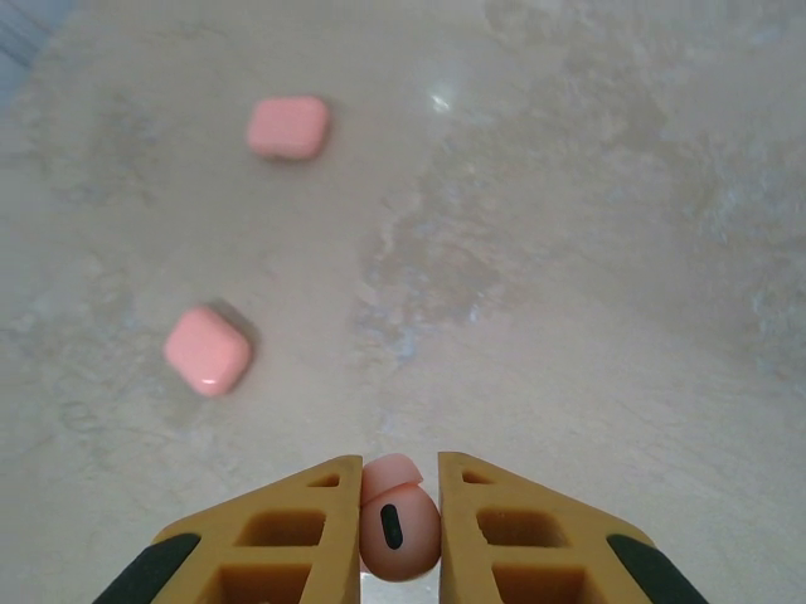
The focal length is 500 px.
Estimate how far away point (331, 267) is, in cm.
32.0
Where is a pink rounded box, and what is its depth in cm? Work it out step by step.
Pixel: (205, 349)
Opposite edges: (184, 377), (230, 325)
Size in pixels = √((230 − 184)² + (377 − 325)²) = 69 px
Actual size ≈ 4.3 cm
Distance = focal length × actual size / size in pixels = 500 × 4.3 / 69 = 31.2 cm
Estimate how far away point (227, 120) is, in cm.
39.6
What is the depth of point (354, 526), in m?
0.07
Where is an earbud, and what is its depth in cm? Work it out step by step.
Pixel: (401, 527)
Opposite edges: (400, 454), (400, 580)
Size in pixels = 580 − 454 = 126 px
Actual size ≈ 2.1 cm
Distance = focal length × actual size / size in pixels = 500 × 2.1 / 126 = 8.3 cm
